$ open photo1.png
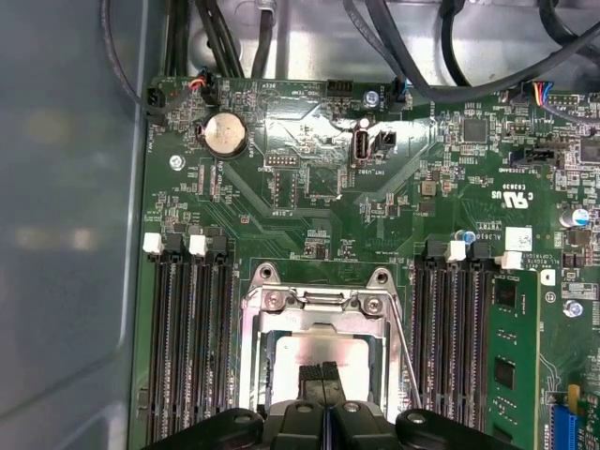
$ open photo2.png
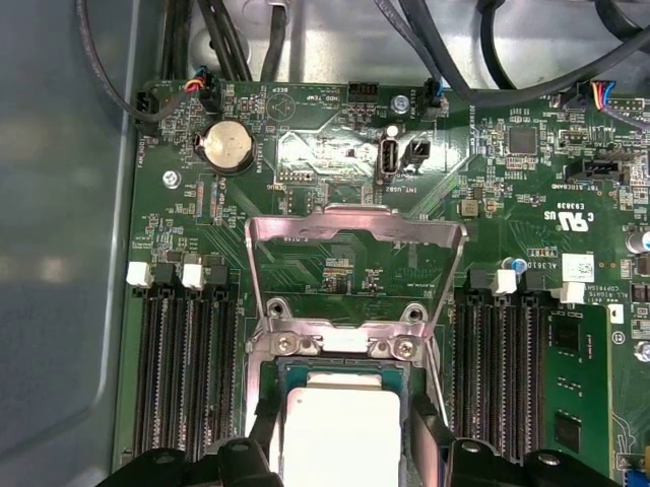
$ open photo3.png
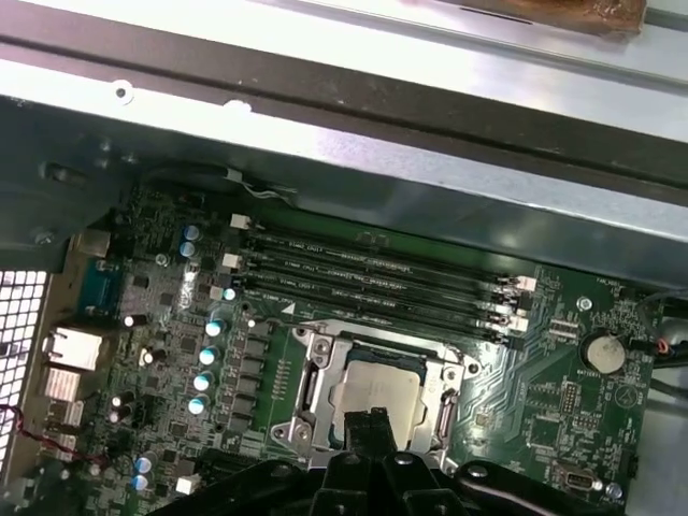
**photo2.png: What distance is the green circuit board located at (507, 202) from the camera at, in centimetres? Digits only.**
16.6

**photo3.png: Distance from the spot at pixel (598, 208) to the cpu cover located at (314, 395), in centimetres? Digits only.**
17.3

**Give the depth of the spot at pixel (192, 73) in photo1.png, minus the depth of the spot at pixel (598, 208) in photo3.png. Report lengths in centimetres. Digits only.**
12.2

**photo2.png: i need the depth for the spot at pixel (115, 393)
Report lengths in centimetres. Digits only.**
15.9

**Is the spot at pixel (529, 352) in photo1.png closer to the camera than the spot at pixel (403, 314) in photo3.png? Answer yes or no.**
Yes.

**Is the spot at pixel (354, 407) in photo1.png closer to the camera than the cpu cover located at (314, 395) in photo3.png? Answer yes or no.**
Yes.

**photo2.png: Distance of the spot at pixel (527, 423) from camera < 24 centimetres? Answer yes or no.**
Yes.

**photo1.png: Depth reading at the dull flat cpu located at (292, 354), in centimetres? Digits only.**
16.9

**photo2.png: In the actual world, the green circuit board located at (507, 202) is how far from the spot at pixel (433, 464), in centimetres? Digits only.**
10.6

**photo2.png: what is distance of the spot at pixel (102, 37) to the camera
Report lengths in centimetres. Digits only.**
14.5

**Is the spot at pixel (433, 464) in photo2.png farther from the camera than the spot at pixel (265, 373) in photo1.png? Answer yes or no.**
No.

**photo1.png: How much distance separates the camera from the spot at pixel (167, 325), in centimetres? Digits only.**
17.8

